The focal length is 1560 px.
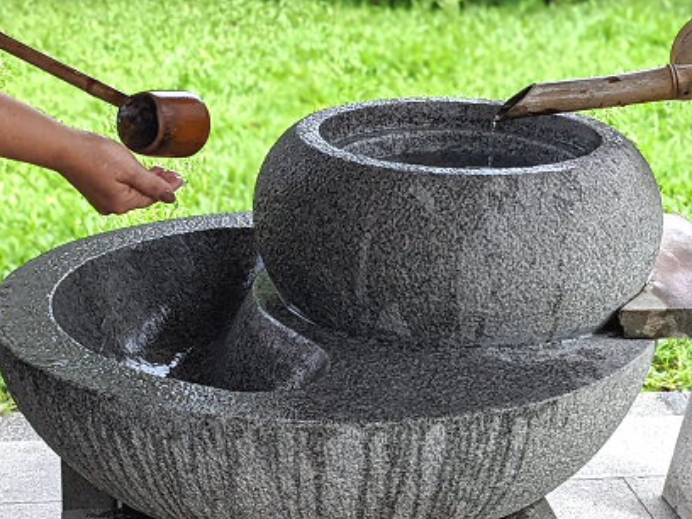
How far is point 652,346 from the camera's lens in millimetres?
1688

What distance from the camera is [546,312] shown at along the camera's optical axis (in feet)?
5.34

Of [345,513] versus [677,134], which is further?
[677,134]

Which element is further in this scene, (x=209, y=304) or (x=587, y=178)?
(x=209, y=304)

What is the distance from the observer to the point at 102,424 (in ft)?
5.04

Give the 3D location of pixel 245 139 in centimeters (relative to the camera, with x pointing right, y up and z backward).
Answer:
(-33, 40, -520)

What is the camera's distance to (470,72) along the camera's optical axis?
6036mm

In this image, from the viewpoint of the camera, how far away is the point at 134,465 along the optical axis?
154 centimetres

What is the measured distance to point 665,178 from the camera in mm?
4953

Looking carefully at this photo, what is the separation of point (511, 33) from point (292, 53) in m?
1.06

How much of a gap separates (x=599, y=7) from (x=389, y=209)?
6.06m

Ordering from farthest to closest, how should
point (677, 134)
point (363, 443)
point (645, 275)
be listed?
1. point (677, 134)
2. point (645, 275)
3. point (363, 443)

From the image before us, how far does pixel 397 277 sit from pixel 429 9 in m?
5.98

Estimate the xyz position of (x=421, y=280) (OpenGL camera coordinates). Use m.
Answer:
(0.08, -0.02, -1.60)

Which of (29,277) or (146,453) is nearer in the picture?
(146,453)

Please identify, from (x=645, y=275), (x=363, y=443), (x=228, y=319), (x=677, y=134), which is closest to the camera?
(x=363, y=443)

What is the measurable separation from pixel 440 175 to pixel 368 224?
0.09 meters

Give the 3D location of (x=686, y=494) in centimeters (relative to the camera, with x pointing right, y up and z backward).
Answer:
(67, -46, -303)

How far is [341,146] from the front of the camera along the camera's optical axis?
1871 mm

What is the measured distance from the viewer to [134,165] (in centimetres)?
164

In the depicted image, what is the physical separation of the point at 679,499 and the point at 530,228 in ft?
5.30

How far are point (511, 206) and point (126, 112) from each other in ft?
1.54

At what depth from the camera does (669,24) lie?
6.92 m
